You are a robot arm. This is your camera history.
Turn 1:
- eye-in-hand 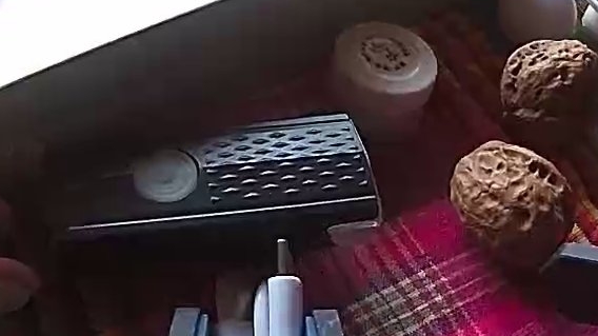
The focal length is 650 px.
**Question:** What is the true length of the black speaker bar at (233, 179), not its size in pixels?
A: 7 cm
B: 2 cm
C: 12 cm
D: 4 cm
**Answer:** A: 7 cm

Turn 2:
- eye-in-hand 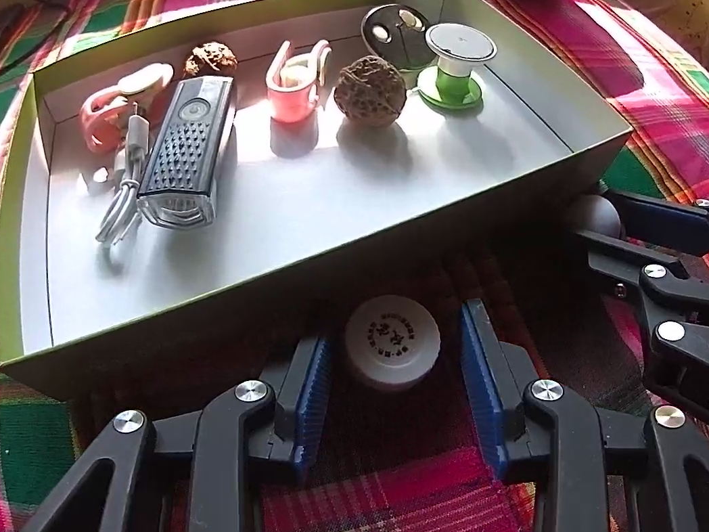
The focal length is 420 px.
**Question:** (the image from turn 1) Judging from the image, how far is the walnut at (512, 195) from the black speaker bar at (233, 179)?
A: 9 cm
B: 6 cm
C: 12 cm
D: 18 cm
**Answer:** B: 6 cm

